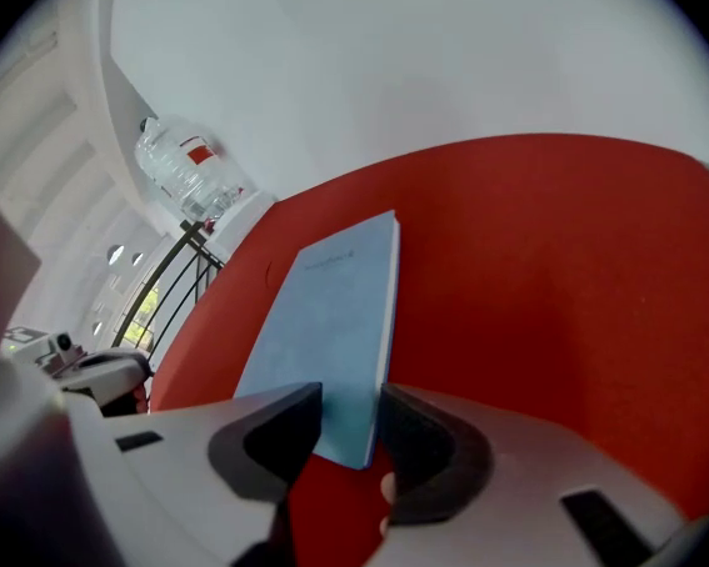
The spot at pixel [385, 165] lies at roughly 14.5 in from the camera.
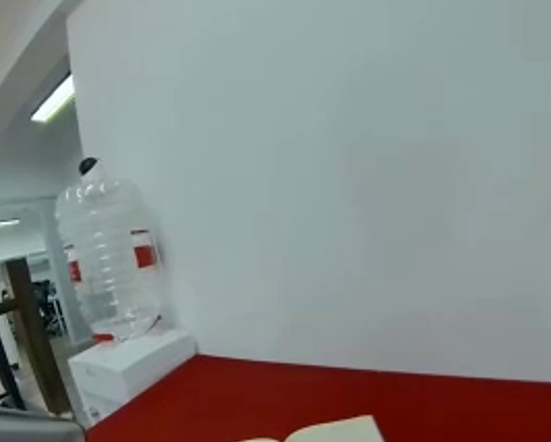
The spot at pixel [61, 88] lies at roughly 120.6 in from the camera.
